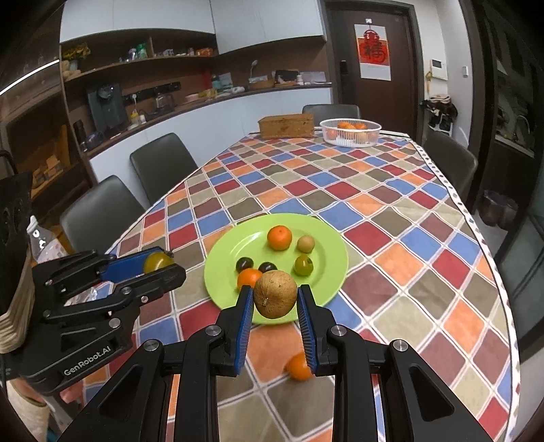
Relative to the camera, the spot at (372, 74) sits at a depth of 1537 millimeters.
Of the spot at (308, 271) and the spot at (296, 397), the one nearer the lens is the spot at (296, 397).
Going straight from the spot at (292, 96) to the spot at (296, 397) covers 2036 millimeters.
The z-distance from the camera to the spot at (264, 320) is 234 millimeters.
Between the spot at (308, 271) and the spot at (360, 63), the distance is 2348 millimeters.
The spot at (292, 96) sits 1614 millimeters from the camera.
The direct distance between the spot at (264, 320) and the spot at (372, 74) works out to 2426 millimeters.
